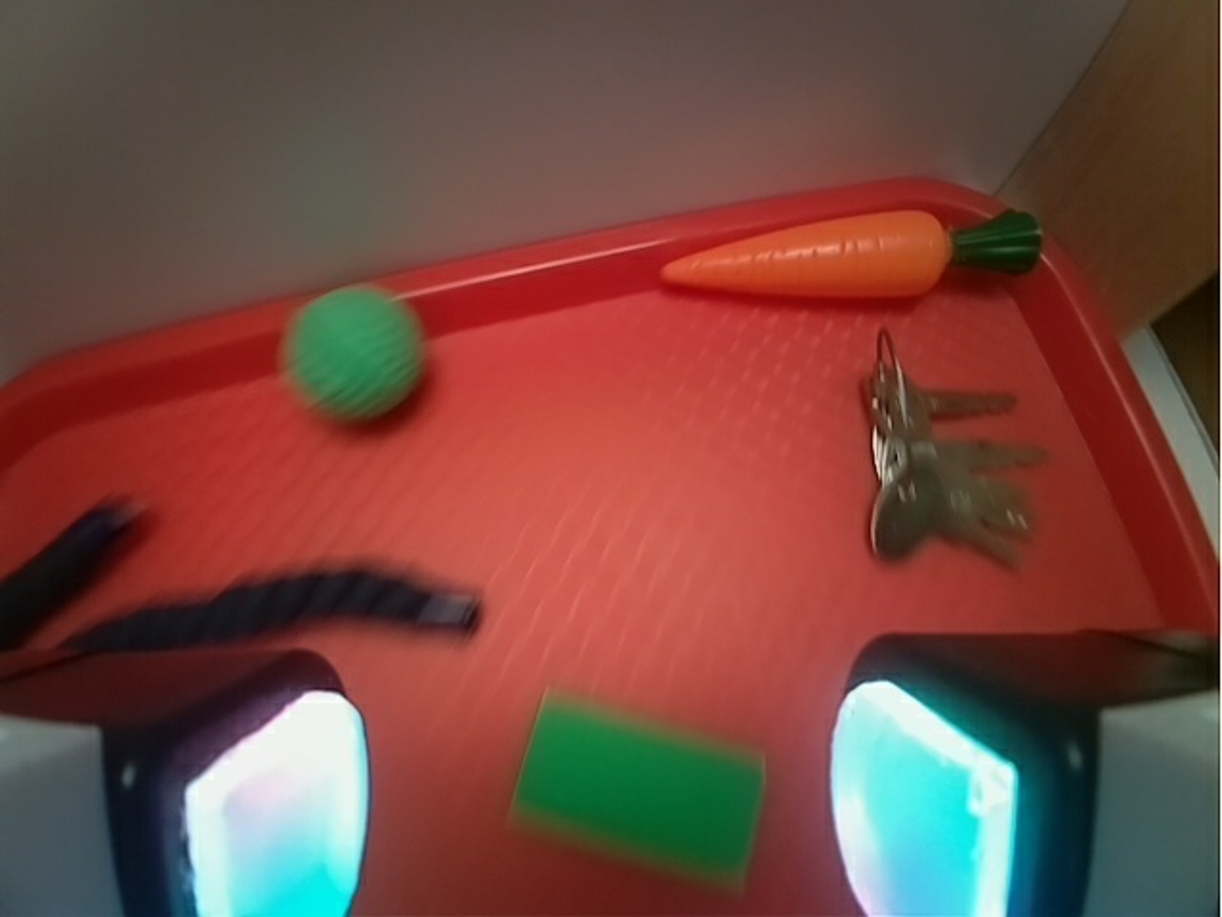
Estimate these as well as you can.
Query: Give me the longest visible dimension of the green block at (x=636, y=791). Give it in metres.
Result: 0.065
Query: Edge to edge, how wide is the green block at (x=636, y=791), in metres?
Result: 0.037
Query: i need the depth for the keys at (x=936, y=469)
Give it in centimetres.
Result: 19.4
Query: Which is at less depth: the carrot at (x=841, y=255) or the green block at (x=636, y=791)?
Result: green block
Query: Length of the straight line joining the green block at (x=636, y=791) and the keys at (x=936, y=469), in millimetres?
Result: 133
